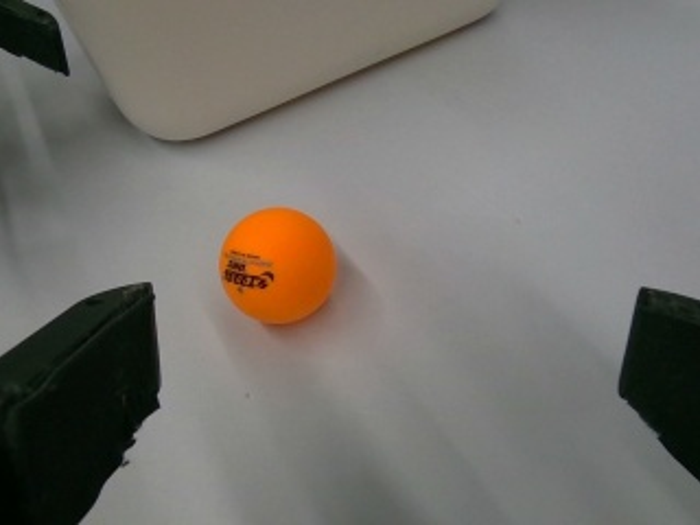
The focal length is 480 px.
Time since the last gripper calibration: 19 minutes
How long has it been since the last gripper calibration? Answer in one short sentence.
It has been 19 minutes since the last gripper calibration.
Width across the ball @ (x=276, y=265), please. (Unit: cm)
3.8cm.
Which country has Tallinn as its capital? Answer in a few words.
Estonia, in northern Europe
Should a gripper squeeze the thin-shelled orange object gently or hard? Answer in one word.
Gently
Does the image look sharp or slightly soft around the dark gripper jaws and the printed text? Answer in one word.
Soft
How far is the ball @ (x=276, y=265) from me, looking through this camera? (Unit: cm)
14.8cm.
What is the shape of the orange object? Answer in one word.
Sphere
